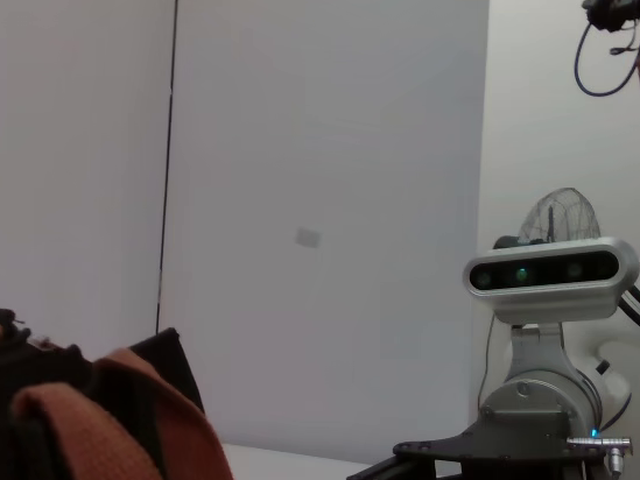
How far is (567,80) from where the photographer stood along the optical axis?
6.107 feet

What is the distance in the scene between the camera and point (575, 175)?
1.860 meters

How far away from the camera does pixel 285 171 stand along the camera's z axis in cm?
85.2

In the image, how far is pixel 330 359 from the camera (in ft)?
2.788

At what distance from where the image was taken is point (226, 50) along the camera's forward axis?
864 millimetres

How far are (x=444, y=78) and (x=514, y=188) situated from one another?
1134 millimetres

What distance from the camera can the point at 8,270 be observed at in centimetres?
60.6

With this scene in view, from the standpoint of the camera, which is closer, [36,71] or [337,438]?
[36,71]

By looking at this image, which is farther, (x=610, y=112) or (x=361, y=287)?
(x=610, y=112)

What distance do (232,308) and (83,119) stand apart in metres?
0.293

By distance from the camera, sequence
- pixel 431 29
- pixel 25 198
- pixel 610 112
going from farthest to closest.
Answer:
pixel 610 112
pixel 431 29
pixel 25 198

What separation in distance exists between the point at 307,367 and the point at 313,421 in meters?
0.064

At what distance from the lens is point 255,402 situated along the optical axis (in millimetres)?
869

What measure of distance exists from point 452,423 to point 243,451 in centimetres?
25.0

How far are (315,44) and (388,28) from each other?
86mm

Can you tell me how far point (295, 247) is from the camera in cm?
85.6

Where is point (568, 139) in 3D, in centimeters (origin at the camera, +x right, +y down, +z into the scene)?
(63.7, -26.0, 186.4)

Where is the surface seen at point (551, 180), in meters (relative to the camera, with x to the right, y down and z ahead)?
(0.600, -0.155, 1.872)

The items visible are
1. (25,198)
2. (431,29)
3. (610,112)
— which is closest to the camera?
(25,198)

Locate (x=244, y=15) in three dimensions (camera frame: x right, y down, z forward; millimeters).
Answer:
(-91, -270, 858)

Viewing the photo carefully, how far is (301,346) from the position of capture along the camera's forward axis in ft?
2.812

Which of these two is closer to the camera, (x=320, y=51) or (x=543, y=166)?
(x=320, y=51)

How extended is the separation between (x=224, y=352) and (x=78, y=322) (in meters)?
0.217
